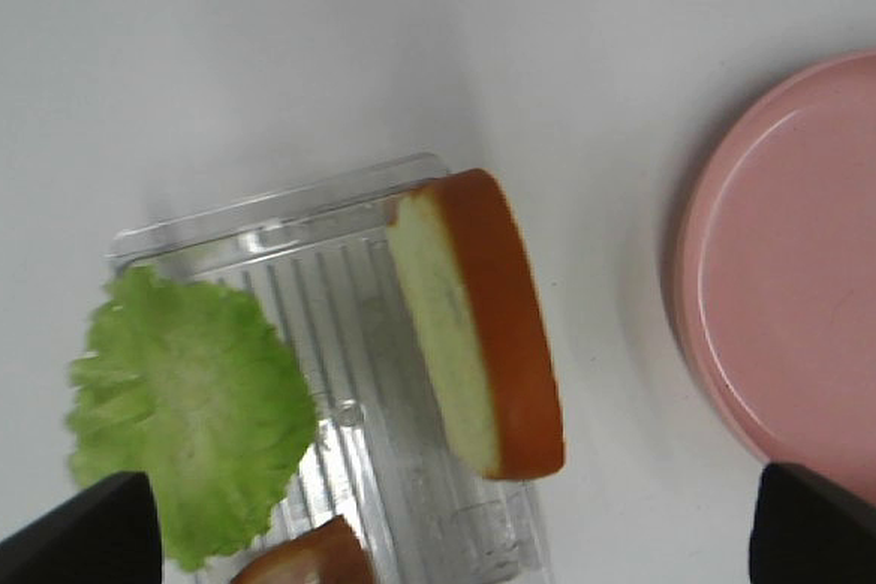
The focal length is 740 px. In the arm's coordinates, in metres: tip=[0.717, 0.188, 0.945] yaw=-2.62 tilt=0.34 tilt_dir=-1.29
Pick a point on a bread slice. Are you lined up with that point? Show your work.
Bread slice: pixel (455, 246)
Where the gripper would land: (405, 378)
Gap right in the picture ≈ 0.009 m
Gap up in the picture ≈ 0.051 m
Picture right, in the arm's axes = (cos(yaw), sin(yaw)) = (cos(-2.62), sin(-2.62)) = (-0.867, -0.498)
Picture up, in the arm's axes = (-sin(yaw), cos(yaw)) = (0.498, -0.867)
Move = gap right · picture right + gap up · picture up = 0.009 · (-0.867, -0.498) + 0.051 · (0.498, -0.867) = (0.018, -0.049) m
Target = tip + move = (0.717, 0.188) + (0.018, -0.049) = (0.735, 0.139) m
Distance to move = √(0.018² + (-0.049)²) = 0.052 m
Lined up (within 0.02 m)? 0.052 ≥ 0.02, so no
